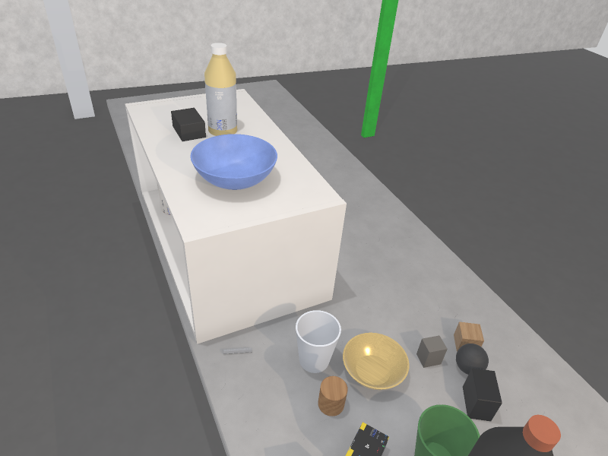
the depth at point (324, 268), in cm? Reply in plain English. Approximately 91.3 centimeters.
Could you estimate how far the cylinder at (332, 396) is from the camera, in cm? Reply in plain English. Roughly 75.8 centimeters.
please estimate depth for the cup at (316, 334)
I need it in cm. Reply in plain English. Around 86.6 centimeters.
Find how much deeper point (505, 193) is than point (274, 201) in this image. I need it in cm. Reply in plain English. Around 180.0 centimeters deeper.
